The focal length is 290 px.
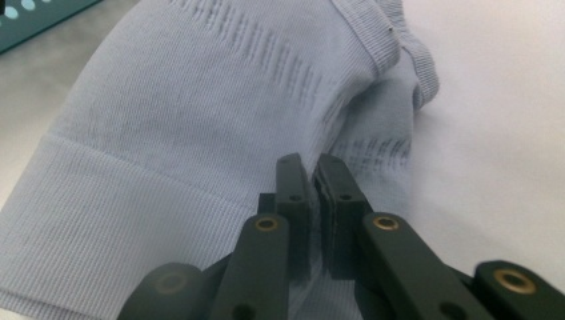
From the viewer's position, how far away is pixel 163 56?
0.375 feet

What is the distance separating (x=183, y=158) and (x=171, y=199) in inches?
0.64

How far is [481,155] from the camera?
13.8 centimetres

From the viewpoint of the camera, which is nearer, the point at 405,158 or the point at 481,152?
the point at 405,158

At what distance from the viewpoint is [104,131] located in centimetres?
10.0

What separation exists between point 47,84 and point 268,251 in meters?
0.25

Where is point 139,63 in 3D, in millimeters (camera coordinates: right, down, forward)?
(-56, -38, 112)

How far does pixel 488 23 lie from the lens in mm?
189

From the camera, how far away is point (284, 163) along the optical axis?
0.10 m

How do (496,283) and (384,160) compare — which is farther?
(384,160)

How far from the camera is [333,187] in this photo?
81 mm

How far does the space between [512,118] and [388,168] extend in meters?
0.09

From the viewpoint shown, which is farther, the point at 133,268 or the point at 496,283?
the point at 133,268

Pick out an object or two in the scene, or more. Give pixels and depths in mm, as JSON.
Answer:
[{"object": "cloth", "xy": [200, 114], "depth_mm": 111}]

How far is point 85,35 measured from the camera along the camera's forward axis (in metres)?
0.25

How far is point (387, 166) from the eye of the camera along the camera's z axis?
106mm

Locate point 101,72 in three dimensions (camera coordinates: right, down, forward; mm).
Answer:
(-70, -34, 113)
